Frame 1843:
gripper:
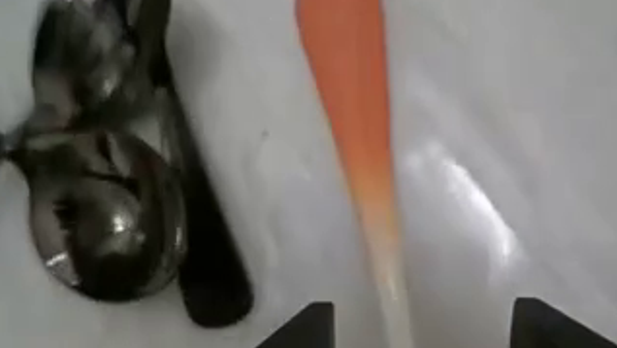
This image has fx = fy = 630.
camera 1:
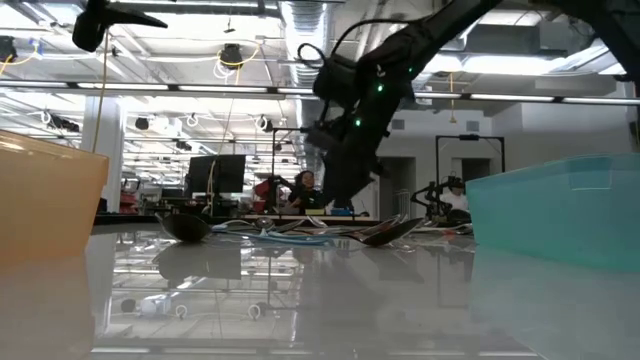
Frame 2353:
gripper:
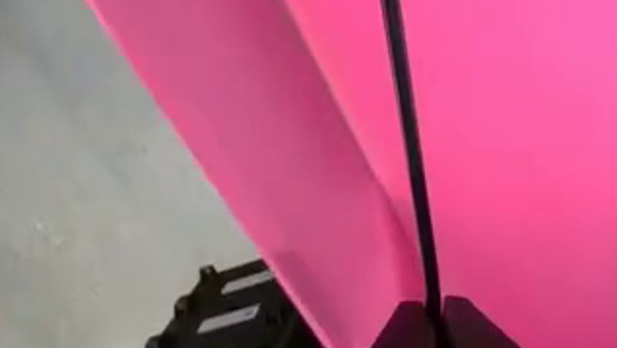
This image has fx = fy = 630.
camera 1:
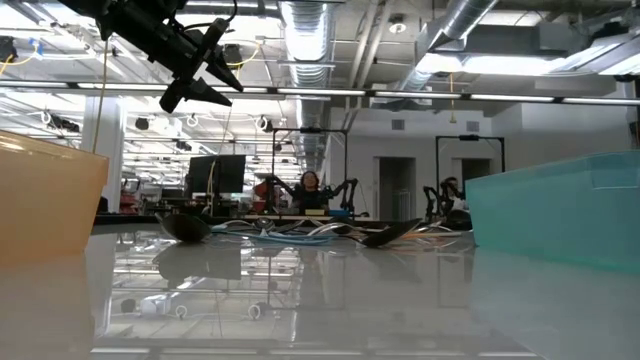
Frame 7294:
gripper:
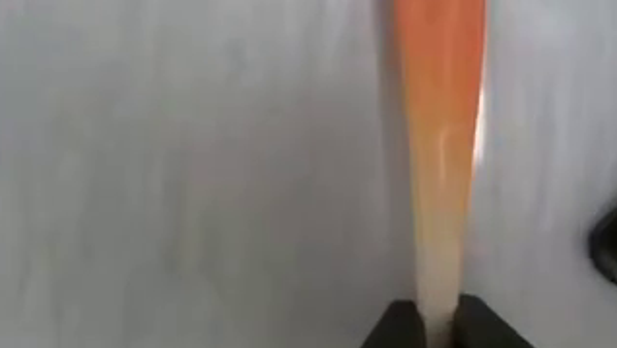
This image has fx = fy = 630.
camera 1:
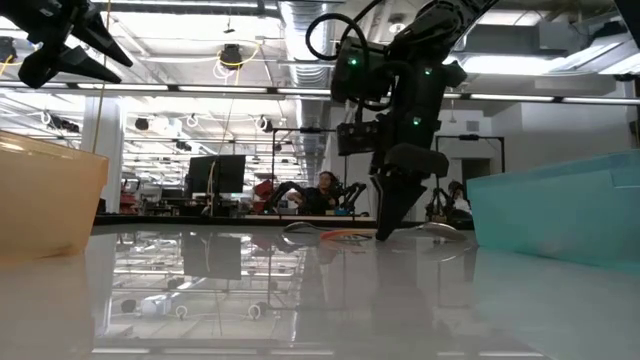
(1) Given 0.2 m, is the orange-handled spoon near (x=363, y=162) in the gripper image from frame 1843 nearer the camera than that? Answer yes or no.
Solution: Yes.
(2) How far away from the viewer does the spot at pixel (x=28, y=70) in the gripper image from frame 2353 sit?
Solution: Along the camera's viewing axis, the spot at pixel (x=28, y=70) in the gripper image from frame 2353 is 1.137 m out.
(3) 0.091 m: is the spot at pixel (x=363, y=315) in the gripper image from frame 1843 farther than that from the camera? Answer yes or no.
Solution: Yes.
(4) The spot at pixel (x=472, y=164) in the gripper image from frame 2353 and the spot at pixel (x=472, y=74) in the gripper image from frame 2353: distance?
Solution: Going straight from the spot at pixel (x=472, y=164) in the gripper image from frame 2353 to the spot at pixel (x=472, y=74) in the gripper image from frame 2353 covers 0.028 m.
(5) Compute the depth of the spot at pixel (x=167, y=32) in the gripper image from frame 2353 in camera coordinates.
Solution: The z-distance from the camera to the spot at pixel (x=167, y=32) in the gripper image from frame 2353 is 0.142 m.
